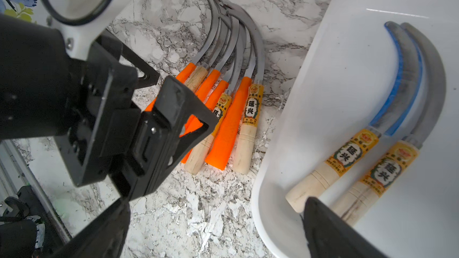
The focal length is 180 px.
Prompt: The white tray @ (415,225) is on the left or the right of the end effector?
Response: Right.

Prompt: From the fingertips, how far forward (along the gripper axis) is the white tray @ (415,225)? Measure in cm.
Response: Approximately 6.3 cm.

